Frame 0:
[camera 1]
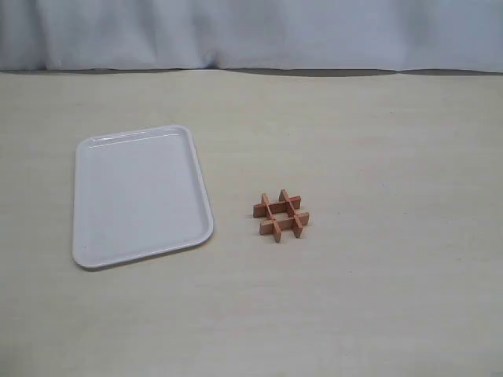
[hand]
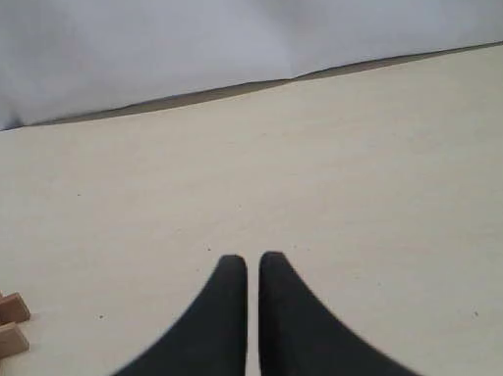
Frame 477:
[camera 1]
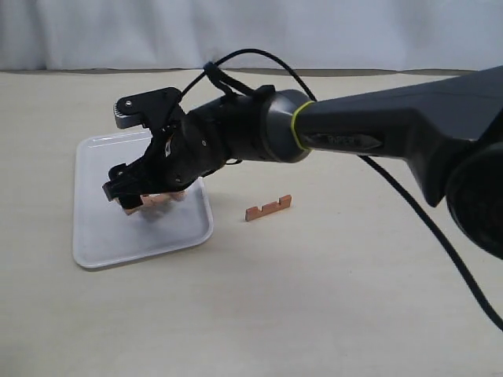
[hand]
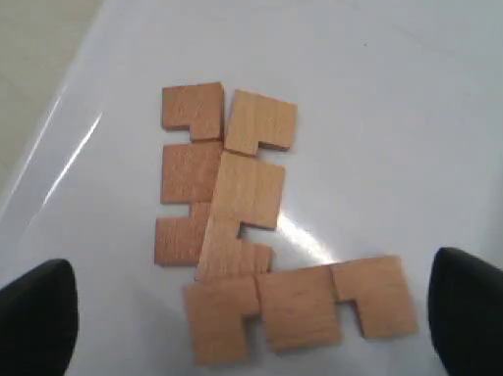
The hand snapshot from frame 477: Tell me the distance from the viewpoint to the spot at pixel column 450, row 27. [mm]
198 mm

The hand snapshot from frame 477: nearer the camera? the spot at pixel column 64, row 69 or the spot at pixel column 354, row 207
the spot at pixel column 354, row 207

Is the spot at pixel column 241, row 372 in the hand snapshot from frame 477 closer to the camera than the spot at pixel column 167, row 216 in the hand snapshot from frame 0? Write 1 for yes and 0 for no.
1

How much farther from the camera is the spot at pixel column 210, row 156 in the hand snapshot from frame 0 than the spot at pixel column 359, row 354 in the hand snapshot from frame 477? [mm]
379 mm

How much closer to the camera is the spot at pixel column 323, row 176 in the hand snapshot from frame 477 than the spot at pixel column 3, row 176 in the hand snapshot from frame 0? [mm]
397 mm

